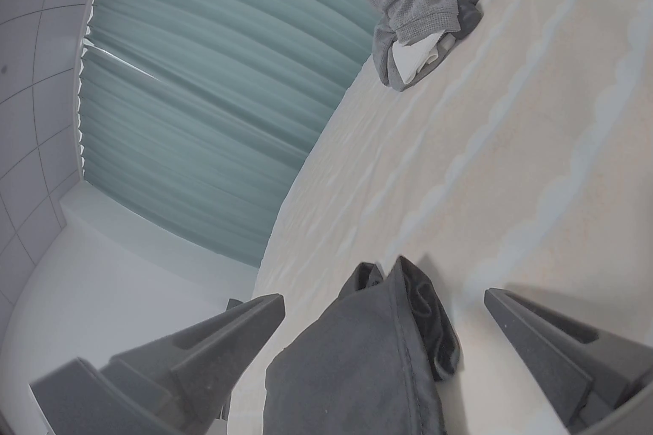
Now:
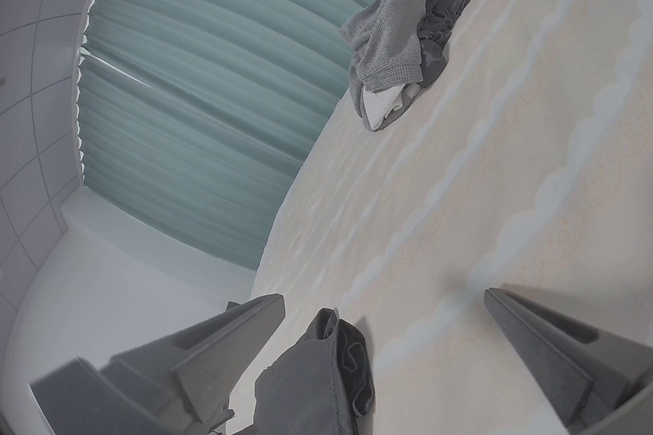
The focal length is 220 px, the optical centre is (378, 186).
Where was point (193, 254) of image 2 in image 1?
[195, 250]
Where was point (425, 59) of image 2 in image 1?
[461, 12]
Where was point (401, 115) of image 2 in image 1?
[435, 69]
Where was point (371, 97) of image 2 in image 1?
[403, 51]
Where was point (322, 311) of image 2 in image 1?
[360, 267]
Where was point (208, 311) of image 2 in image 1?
[208, 309]
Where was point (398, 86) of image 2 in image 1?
[437, 34]
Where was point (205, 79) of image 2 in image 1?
[211, 69]
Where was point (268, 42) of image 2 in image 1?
[277, 33]
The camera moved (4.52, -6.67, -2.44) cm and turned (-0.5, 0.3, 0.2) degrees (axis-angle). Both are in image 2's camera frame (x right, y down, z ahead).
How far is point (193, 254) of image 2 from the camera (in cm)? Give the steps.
In image 1: (195, 250)
Lens distortion: too large to triangulate
Estimated depth ≈ 198.1 cm
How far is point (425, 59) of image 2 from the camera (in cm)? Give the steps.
In image 1: (461, 12)
Lens distortion: too large to triangulate
Estimated depth ≈ 24.6 cm
